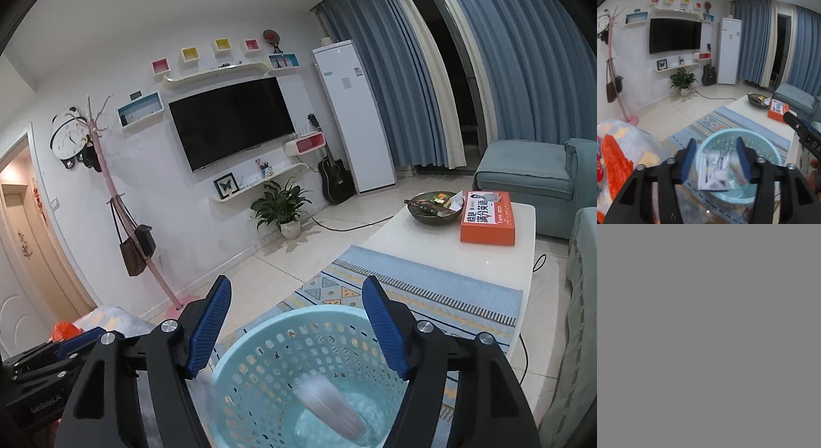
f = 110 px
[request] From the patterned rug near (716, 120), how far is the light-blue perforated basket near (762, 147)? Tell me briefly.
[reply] It's about 50.3 centimetres.
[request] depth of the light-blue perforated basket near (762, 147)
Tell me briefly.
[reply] Looks like 34.2 centimetres.
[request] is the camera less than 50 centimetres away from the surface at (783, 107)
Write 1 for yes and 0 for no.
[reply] 0
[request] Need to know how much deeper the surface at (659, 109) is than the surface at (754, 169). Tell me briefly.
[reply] Roughly 156.8 centimetres.
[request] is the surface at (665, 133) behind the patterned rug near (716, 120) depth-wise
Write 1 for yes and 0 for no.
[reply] 1
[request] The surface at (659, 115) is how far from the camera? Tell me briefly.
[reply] 149.3 centimetres.
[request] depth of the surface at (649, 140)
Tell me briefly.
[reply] The surface at (649, 140) sits about 23.1 centimetres away.
